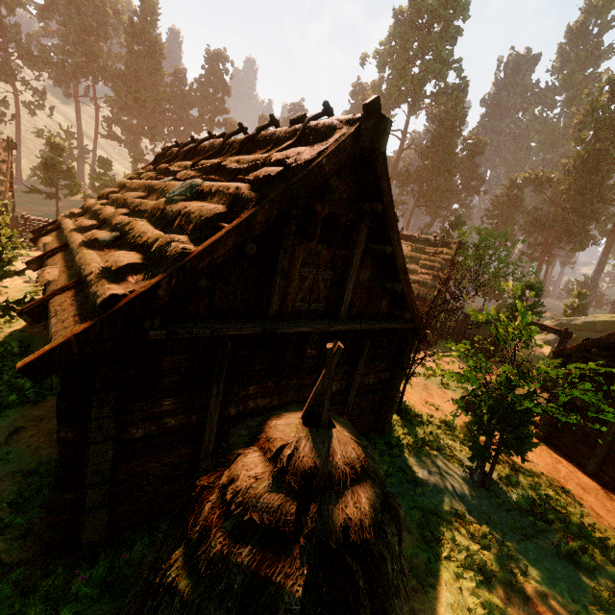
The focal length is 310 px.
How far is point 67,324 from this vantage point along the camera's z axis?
167 inches

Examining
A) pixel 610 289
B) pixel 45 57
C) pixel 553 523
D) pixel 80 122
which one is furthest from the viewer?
pixel 610 289

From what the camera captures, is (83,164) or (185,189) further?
(83,164)

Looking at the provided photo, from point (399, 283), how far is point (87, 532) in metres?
7.58

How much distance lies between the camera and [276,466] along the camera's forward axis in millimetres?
2842

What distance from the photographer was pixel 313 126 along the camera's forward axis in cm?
607

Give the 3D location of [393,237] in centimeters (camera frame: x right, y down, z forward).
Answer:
(198, -160, 706)

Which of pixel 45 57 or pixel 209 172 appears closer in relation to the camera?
pixel 209 172

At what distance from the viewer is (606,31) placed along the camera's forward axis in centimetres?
6706

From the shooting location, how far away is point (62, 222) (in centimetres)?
1070

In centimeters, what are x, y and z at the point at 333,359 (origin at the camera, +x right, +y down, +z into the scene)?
(27, 53, 309)

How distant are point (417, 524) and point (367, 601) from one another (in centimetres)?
504

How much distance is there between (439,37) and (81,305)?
72581mm

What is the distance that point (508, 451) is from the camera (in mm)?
7652

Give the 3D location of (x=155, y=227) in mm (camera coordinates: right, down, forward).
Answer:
(-3102, -1634, 6262)

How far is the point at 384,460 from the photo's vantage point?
28.2 feet

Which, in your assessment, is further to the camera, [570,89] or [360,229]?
[570,89]

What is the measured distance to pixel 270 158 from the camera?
5809mm

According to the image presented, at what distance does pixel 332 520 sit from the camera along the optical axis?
2664 millimetres

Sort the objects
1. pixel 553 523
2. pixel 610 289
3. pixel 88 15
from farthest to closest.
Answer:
pixel 610 289
pixel 88 15
pixel 553 523

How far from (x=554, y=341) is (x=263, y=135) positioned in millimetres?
41094

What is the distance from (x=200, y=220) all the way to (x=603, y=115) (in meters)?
64.1

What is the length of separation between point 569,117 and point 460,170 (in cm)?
4168
